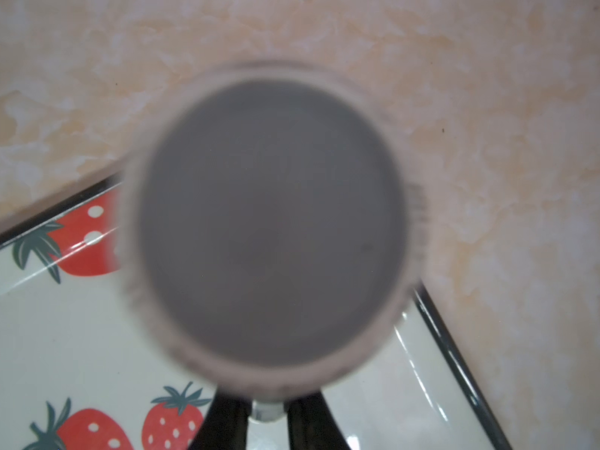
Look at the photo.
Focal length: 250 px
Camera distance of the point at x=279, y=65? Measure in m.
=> That's 0.154 metres.
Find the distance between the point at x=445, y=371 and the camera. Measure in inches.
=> Roughly 6.4 inches.
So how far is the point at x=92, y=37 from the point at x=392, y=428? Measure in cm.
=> Roughly 27.5 centimetres.
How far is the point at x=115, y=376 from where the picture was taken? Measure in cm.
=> Roughly 12.4 centimetres.
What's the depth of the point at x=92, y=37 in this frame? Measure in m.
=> Estimated at 0.130 metres.
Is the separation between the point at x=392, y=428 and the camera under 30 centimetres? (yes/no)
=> yes
